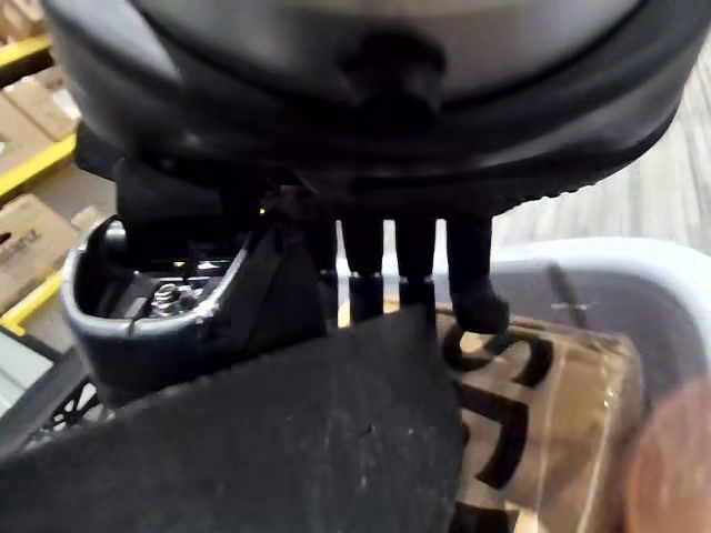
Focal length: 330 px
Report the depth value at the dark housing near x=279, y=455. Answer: About 5.4 centimeters.
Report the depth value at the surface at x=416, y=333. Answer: About 8.9 centimeters.
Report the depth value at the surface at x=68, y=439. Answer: About 3.5 centimeters.
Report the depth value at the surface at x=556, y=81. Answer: About 5.1 centimeters.
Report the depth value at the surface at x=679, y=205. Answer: About 66.0 centimeters.
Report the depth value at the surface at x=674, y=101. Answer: About 6.4 centimeters.
